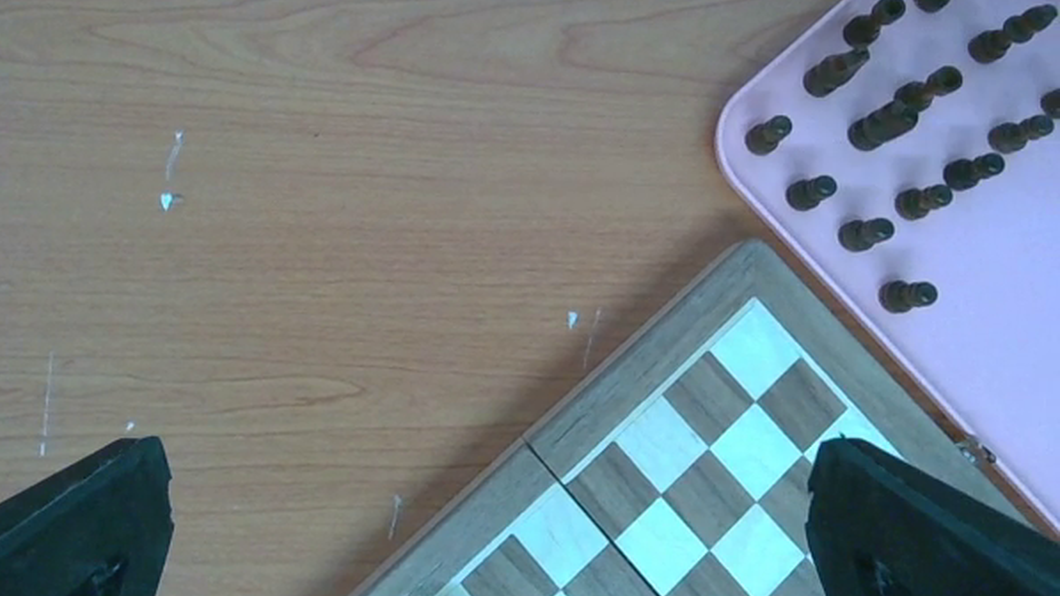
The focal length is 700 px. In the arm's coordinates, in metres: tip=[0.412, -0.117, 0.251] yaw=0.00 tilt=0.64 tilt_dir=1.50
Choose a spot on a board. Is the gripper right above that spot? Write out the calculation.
Board: pixel (636, 529)
Spot straight below the gripper: (464, 405)
Error right in the image ≈ 0.074 m
Error up in the image ≈ -0.052 m
Image right, in the arm's axes = (cos(yaw), sin(yaw)) = (cos(0.00), sin(0.00)) = (1.000, 0.000)
Image up, in the arm's axes = (-sin(yaw), cos(yaw)) = (0.000, 1.000)
Move = error right × image right + error up × image up = 0.074 × (1.000, 0.000) + (-0.052) × (0.000, 1.000) = (0.074, -0.052) m
Goal = tip + move = (0.412, -0.117) + (0.074, -0.052) = (0.486, -0.169) m
Length of the move = √(0.074² + (-0.052)²) = 0.090 m
Lined up (within 0.02 m)? 0.090 ≥ 0.02, so no
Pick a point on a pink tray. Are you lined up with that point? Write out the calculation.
Pink tray: pixel (979, 348)
Spot straight below the gripper: (464, 405)
Error right in the image ≈ 0.253 m
Error up in the image ≈ 0.025 m
Image right, in the arm's axes = (cos(yaw), sin(yaw)) = (cos(0.00), sin(0.00)) = (1.000, 0.000)
Image up, in the arm's axes = (-sin(yaw), cos(yaw)) = (0.000, 1.000)
Move = error right × image right + error up × image up = 0.253 × (1.000, 0.000) + 0.025 × (0.000, 1.000) = (0.253, 0.025) m
Goal = tip + move = (0.412, -0.117) + (0.253, 0.025) = (0.665, -0.092) m
Length of the move = √(0.253² + 0.025²) = 0.254 m
Lined up (within 0.02 m)? 0.254 ≥ 0.02, so no
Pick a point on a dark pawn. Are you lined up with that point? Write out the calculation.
Dark pawn: pixel (766, 135)
Spot straight below the gripper: (464, 405)
Error right in the image ≈ 0.146 m
Error up in the image ≈ 0.127 m
Image right, in the arm's axes = (cos(yaw), sin(yaw)) = (cos(0.00), sin(0.00)) = (1.000, 0.000)
Image up, in the arm's axes = (-sin(yaw), cos(yaw)) = (0.000, 1.000)
Move = error right × image right + error up × image up = 0.146 × (1.000, 0.000) + 0.127 × (0.000, 1.000) = (0.146, 0.127) m
Goal = tip + move = (0.412, -0.117) + (0.146, 0.127) = (0.558, 0.010) m
Length of the move = √(0.146² + 0.127²) = 0.194 m
Lined up (within 0.02 m)? 0.194 ≥ 0.02, so no
